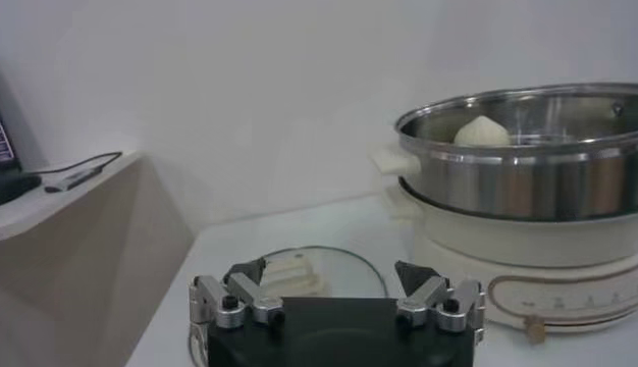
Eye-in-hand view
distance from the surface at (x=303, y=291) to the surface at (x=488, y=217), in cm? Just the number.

25.5

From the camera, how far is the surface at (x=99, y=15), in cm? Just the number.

60.9

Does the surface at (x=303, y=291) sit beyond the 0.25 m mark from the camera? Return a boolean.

True

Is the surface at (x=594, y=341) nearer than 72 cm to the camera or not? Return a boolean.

True

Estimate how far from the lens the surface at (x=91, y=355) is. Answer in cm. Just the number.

89.1

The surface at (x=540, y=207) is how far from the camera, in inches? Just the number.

11.8

